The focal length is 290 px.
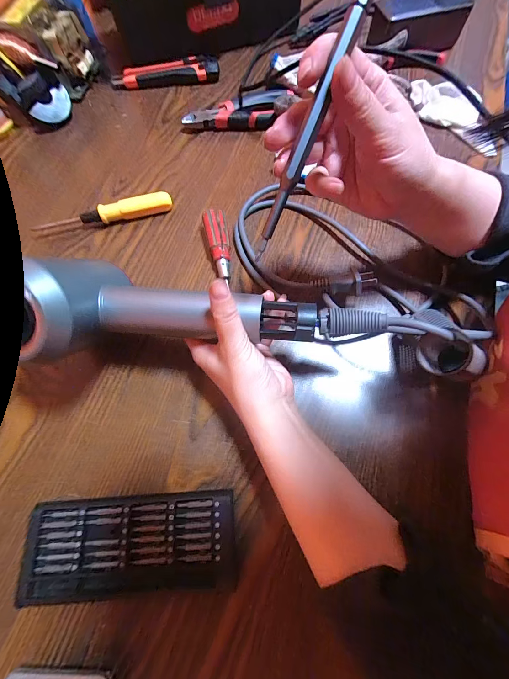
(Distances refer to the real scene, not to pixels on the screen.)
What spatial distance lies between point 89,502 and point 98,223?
0.957 ft

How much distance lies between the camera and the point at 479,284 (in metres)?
0.293

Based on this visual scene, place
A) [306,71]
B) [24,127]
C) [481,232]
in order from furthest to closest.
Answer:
[24,127] > [481,232] > [306,71]

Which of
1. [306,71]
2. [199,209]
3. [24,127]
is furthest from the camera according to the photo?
[24,127]

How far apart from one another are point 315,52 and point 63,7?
0.503 metres

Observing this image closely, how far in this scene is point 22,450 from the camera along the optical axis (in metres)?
0.254

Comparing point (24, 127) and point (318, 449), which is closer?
point (318, 449)

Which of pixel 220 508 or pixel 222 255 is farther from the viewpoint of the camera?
pixel 222 255

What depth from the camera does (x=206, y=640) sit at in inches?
8.07

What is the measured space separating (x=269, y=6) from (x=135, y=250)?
0.429 metres

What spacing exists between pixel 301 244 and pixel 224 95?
283 mm

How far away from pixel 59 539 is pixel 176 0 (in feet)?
2.071

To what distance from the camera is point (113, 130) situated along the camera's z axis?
406mm

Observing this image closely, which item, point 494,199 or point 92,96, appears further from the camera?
point 92,96

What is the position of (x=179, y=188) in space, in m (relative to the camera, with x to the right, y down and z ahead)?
(-0.094, -0.188, 0.358)

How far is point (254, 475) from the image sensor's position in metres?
0.244

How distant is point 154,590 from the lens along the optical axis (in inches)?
8.12

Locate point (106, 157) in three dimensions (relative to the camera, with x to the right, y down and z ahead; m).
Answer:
(-0.197, -0.242, 0.381)

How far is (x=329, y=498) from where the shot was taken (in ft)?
0.624

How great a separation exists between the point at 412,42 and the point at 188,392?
1.782ft

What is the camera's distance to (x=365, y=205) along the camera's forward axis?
21.5 cm

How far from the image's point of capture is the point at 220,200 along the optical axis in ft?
1.160

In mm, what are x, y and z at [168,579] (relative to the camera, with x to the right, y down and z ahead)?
(-62, 172, 205)
